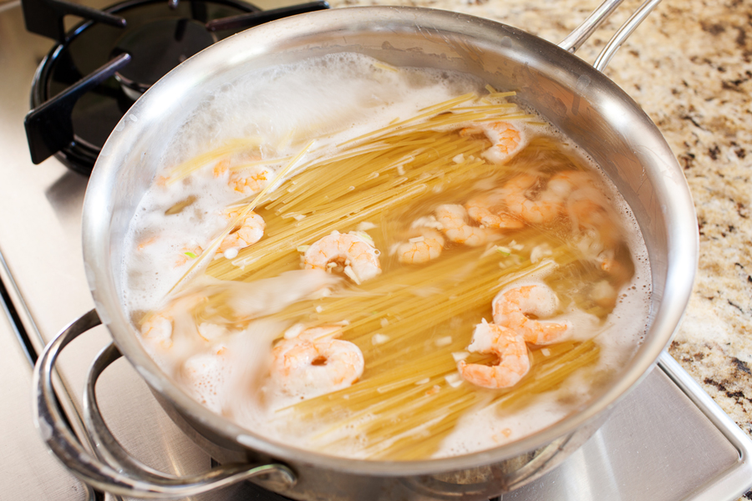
The photo places the spot at pixel x=425, y=269 at a depth of 39 cm.
Measured from the camera, the spot at pixel x=152, y=221 is 39 cm away.
In terms of distance to the camera, between the spot at pixel x=359, y=180 and the cooked shrimp at x=316, y=362 the larger belongs to the spot at pixel x=359, y=180.
The spot at pixel x=488, y=406 has a depth from the camera of 34 cm.
